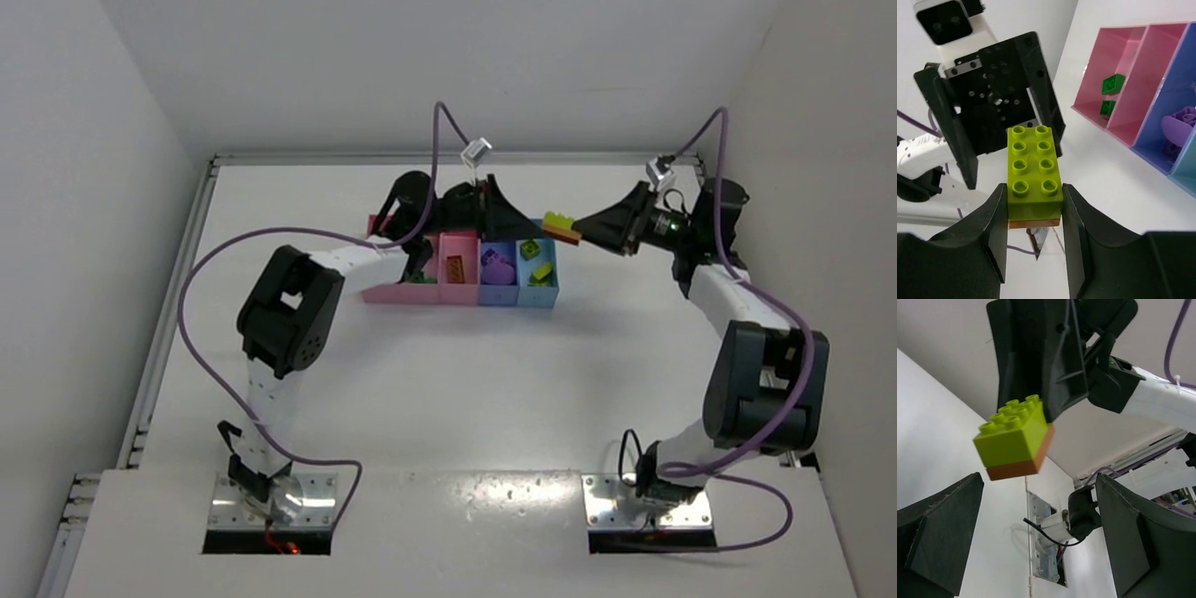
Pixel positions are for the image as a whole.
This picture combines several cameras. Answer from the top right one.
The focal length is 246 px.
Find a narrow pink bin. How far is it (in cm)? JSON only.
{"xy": [1152, 74], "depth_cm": 37.5}
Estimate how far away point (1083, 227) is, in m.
0.08
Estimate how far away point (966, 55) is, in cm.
24.4
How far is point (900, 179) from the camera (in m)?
0.46
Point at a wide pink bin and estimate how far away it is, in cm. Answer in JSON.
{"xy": [1131, 46], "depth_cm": 48.6}
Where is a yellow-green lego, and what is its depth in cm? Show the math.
Location: (1032, 163)
Edges: (1035, 127), (1035, 225)
Size in pixels = 225 - 127 = 98 px
Real size ~ 6.4 cm
Depth = focal length * real size / size in pixels = 246 * 6.4 / 98 = 16.1 cm
